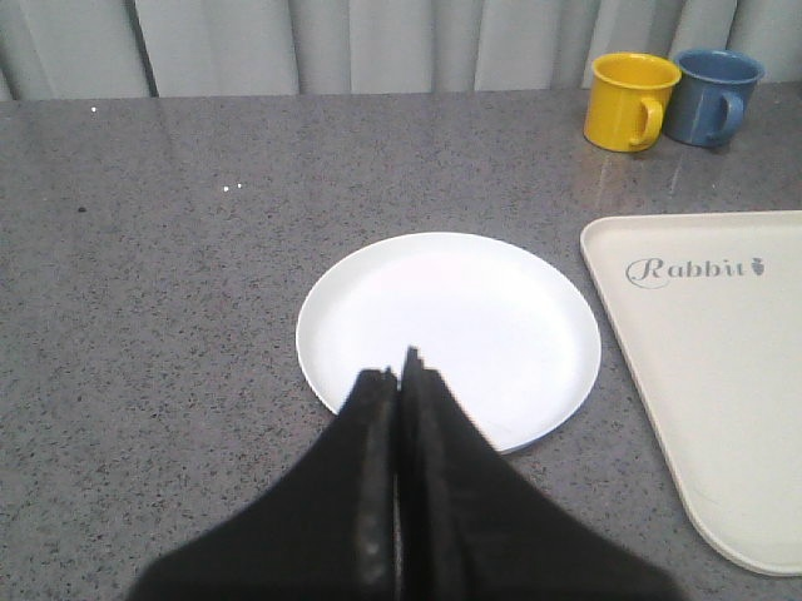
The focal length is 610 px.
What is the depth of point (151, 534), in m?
0.303
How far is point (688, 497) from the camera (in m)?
0.301
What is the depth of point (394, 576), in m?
0.064
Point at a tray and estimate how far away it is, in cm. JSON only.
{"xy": [699, 291], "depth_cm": 42.4}
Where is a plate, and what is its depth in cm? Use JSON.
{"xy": [491, 316], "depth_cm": 41.4}
